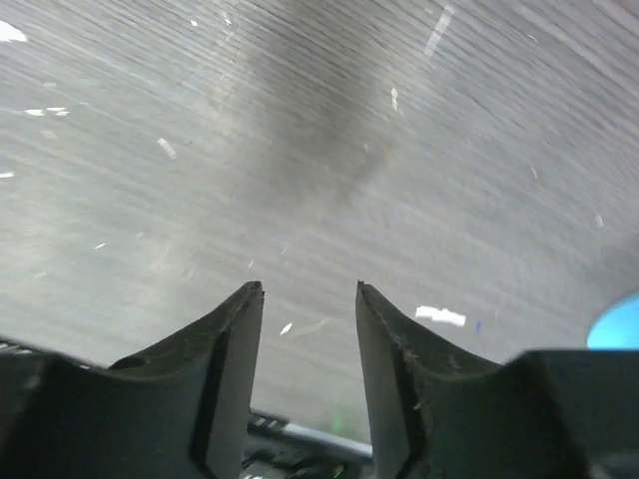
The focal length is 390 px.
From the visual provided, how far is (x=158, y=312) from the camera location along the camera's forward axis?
0.23m

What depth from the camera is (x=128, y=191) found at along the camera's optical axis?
179 mm

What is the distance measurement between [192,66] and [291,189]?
0.06 meters

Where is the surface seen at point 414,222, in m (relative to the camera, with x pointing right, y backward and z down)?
(0.048, -0.188, -0.011)

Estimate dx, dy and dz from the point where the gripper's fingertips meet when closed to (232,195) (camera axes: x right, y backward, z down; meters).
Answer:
(-0.035, -0.031, -0.040)

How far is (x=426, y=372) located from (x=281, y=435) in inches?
11.19

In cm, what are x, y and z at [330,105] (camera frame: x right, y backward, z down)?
(0.7, -15.4, -5.5)

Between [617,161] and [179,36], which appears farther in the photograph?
[617,161]

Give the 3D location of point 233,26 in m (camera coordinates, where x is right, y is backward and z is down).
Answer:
(-0.029, -0.138, -0.077)

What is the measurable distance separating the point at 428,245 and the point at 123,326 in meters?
0.19

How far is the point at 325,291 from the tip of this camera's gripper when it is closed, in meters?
0.07

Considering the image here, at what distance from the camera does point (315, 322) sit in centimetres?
23.4

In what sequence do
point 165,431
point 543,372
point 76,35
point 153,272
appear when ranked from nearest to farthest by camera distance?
point 543,372, point 165,431, point 76,35, point 153,272

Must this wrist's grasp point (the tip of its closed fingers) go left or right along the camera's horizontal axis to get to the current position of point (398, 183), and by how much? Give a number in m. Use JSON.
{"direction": "right", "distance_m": 0.040}

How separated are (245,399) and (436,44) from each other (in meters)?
0.14

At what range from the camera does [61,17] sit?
0.447ft

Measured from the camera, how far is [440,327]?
0.771 ft

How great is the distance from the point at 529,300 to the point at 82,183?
0.784ft

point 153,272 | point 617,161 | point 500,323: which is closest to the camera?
point 617,161

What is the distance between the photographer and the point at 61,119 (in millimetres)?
159

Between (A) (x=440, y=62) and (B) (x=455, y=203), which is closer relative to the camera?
(A) (x=440, y=62)

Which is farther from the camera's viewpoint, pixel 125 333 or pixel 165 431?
pixel 125 333

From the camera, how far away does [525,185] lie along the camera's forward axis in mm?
175

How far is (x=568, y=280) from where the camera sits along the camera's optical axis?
210mm

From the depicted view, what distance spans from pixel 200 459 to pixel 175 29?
13.7 cm

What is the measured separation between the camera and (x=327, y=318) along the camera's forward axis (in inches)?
9.10

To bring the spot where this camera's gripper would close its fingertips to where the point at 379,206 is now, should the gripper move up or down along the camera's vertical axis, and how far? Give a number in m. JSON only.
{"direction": "up", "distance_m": 0.035}
